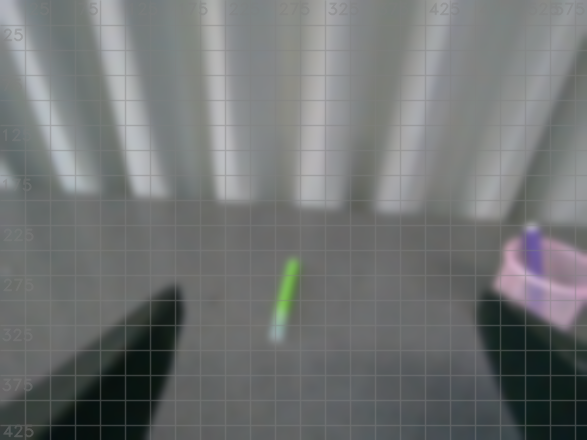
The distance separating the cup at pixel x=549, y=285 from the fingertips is 36.0 cm.
